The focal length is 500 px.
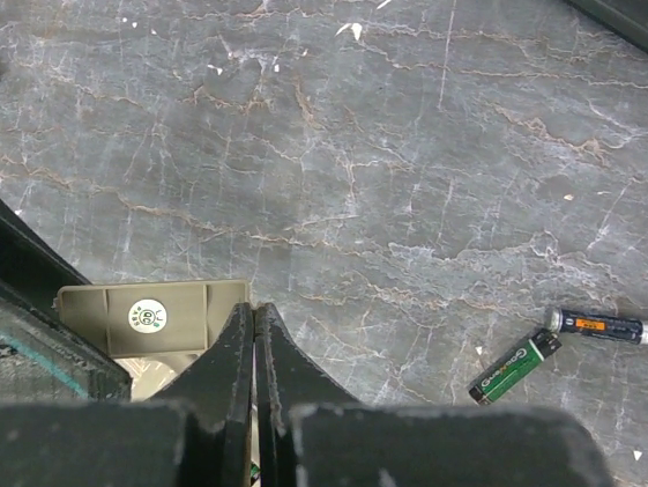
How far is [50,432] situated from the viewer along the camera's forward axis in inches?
1.21

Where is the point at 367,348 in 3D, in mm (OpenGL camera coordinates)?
(20, -50, -241)

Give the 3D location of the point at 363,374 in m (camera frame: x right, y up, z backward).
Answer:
(0.018, -0.063, -0.241)

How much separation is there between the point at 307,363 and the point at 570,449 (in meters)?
0.066

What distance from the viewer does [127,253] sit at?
0.267 metres

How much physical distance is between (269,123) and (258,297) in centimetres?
8.9

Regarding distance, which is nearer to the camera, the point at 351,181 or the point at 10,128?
the point at 351,181

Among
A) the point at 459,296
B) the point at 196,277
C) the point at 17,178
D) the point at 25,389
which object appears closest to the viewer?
the point at 25,389

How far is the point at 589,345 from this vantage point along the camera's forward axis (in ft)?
0.734

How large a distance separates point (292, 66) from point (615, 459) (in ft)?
0.743

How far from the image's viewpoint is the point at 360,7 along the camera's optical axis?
24.5cm

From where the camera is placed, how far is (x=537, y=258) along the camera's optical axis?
0.228 m

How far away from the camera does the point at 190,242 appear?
26.0cm

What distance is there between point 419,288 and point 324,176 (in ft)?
0.230

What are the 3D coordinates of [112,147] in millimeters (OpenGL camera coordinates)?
(-119, 54, -270)

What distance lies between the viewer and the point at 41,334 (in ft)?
0.389

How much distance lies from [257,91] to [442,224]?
0.113m

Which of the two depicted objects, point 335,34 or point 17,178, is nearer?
point 335,34

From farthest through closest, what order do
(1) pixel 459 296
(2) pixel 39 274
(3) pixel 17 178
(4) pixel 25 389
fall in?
(3) pixel 17 178
(1) pixel 459 296
(2) pixel 39 274
(4) pixel 25 389

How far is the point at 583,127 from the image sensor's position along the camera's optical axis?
22.6 cm

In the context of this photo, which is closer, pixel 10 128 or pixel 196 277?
pixel 196 277

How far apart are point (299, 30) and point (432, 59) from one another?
0.066 metres

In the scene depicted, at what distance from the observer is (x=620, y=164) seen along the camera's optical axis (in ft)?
0.732
